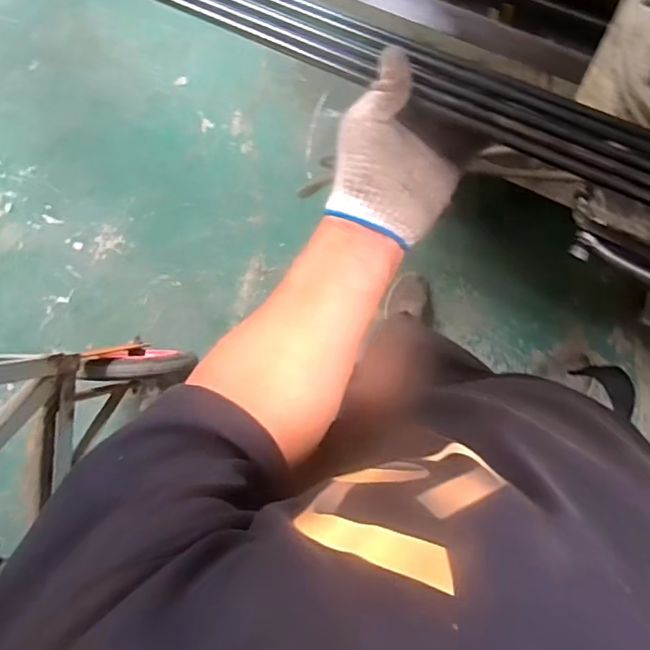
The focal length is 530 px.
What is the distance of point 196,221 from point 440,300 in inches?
32.85

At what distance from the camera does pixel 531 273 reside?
1.374m

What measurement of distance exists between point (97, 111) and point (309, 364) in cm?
175.0

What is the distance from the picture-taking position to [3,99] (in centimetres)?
195.5

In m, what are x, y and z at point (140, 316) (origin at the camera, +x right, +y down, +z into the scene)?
(-0.573, -0.050, 1.815)

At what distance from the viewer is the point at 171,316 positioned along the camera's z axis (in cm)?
181.1

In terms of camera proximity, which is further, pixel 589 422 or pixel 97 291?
pixel 97 291

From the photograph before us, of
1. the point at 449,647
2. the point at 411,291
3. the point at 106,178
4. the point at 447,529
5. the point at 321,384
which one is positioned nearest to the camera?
the point at 449,647

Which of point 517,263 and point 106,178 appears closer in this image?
point 517,263

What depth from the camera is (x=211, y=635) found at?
0.686 ft

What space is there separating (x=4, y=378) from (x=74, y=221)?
0.821 m

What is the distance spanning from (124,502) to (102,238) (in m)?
1.675

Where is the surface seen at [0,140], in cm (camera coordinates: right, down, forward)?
(-111.6, -66.5, 194.9)

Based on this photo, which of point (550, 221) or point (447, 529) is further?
point (550, 221)

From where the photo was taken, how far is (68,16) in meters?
1.846

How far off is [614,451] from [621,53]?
70.3 cm

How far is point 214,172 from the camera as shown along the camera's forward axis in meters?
1.696

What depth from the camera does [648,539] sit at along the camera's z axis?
255 mm

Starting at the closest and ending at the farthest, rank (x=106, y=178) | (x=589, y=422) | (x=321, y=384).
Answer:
1. (x=589, y=422)
2. (x=321, y=384)
3. (x=106, y=178)

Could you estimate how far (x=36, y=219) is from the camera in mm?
1911

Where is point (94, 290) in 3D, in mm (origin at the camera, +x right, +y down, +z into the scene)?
(-732, -136, 1858)

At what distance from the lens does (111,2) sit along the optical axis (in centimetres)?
177.9

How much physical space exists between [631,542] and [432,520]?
0.326ft
